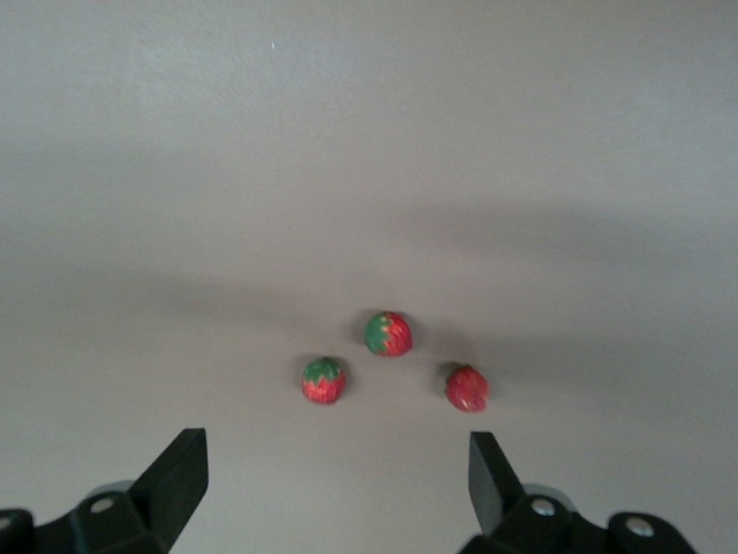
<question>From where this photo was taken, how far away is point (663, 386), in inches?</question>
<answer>roughly 12.7in</answer>
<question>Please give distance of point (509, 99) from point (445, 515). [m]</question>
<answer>roughly 0.322m</answer>
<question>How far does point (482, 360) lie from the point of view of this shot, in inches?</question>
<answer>roughly 12.9in</answer>
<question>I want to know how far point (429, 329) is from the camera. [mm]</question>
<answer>roughly 322mm</answer>
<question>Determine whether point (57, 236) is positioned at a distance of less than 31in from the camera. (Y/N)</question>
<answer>Y</answer>
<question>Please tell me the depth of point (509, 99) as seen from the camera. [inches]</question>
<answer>roughly 10.7in</answer>
